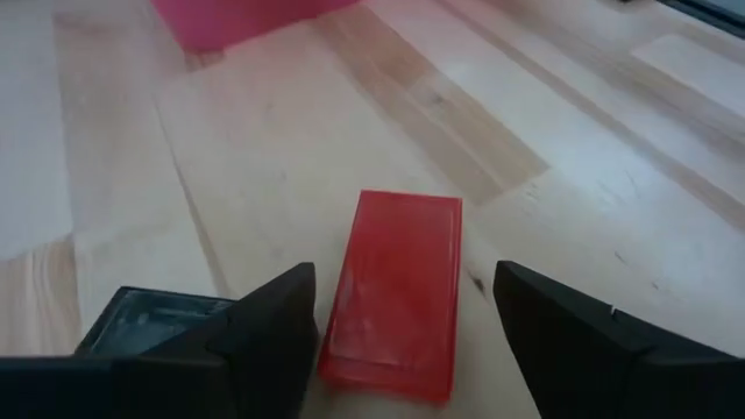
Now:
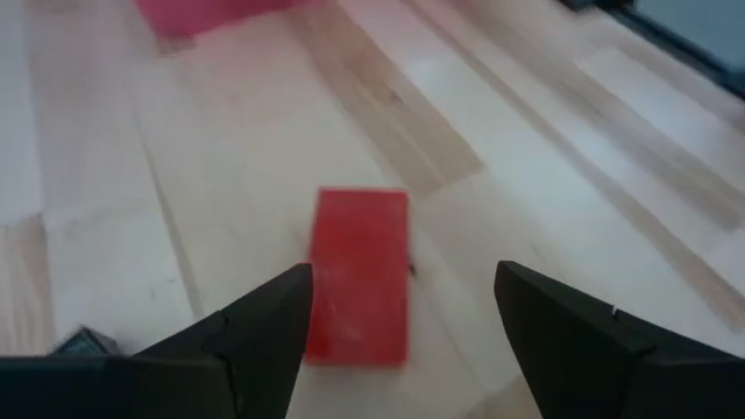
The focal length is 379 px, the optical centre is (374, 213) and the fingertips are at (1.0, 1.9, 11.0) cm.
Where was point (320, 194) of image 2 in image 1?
[360, 199]
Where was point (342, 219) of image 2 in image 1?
[383, 226]
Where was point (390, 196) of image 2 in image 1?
[440, 201]
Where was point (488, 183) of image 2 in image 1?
[555, 185]
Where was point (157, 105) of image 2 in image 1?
[187, 120]
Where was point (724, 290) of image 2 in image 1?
out of view
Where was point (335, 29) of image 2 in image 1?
[369, 34]
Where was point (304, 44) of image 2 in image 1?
[337, 52]
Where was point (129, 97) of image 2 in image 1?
[159, 113]
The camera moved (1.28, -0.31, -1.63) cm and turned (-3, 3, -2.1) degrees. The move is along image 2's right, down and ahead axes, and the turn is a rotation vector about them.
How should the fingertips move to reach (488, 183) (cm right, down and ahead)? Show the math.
Same point in image 1: (555, 185)
Lens distortion: small
Corrected for the turn = (555, 185) rotated by (3, -3, 2.1) degrees = (533, 172)
Parallax in x = 533 - 488 = 45 px
Pixels from centre = 533 - 374 = 159 px
Depth = (focal length · move right - pixels from centre · move ahead) / parallax = (379 · 1.28 - 159 · (-1.63)) / 45 = (485.12 - (-259.17)) / 45 = 744.29 / 45 = 16.5 cm
Right of the camera = (x - centre x) · depth / focal length = (488 - 374) · 16.5 / 379 = 5.0 cm
Down from the camera = (y - centre y) · depth / focal length = (183 - 213) · 16.5 / 379 = -1.3 cm
From the fingertips = (right, down, depth) - fingertips = (5.0, -1.3, 16.5) - (1.0, 1.9, 11.0) = (4.0, -3.2, 5.5) cm
Between the fingers? no
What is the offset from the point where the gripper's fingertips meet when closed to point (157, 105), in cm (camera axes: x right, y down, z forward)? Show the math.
Same point in image 1: (187, 120)
Lens distortion: small
Corrected for the turn = (187, 120) rotated by (3, -3, 2.1) degrees = (163, 88)
Parallax in y = 88 - 105 = -17 px
Pixels from centre = 88 - 213 = -125 px
Depth = (focal length · move down - pixels from centre · move ahead) / parallax = (379 · (-0.31) - (-125) · (-1.63)) / (-17) = (-117.49 - 203.75) / (-17) = -321.24 / (-17) = 18.9 cm
Right of the camera ≈ -11.0 cm
Down from the camera ≈ -5.4 cm
From the fingertips = (right, down, depth) - fingertips = (-11.0, -5.4, 18.9) - (1.0, 1.9, 11.0) = (-12.0, -7.3, 7.9) cm
Between the fingers? no
